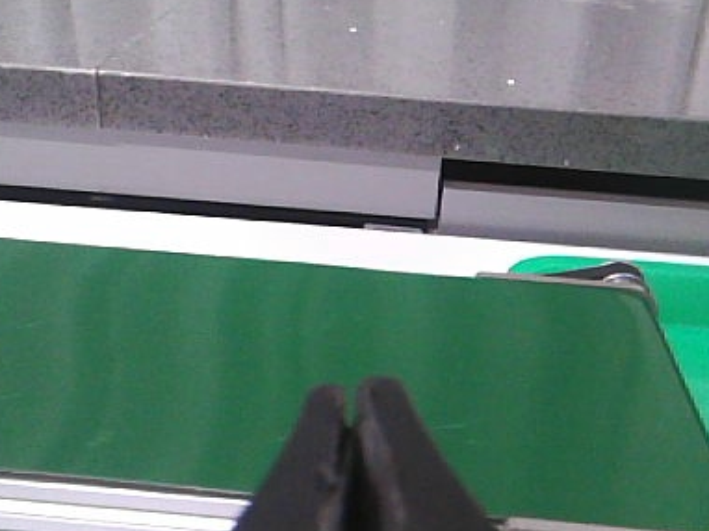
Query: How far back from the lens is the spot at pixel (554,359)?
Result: I'd say 14.0in.
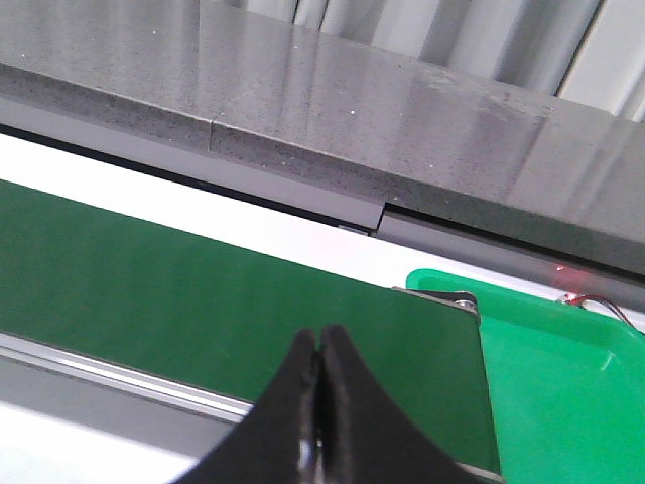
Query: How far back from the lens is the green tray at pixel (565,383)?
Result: I'd say 19.0in.
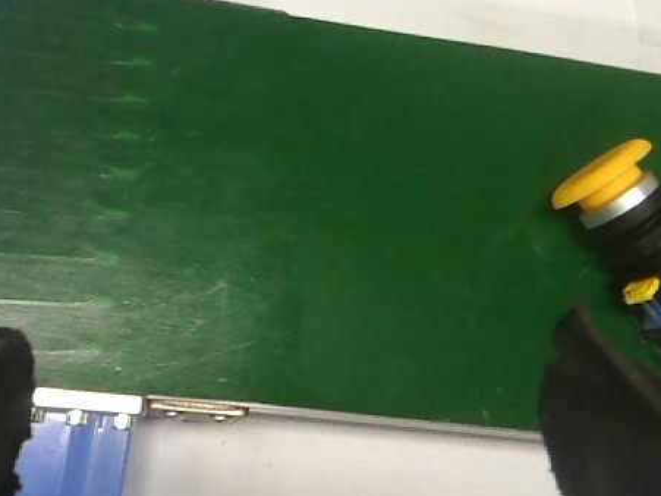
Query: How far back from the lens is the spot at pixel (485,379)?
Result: I'd say 10.1in.
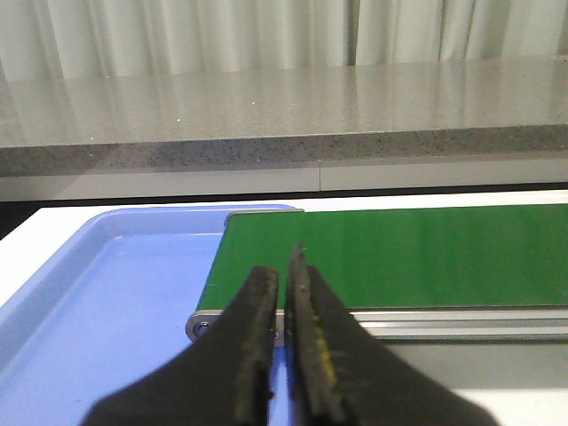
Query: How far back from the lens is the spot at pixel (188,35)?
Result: I'd say 43.6in.
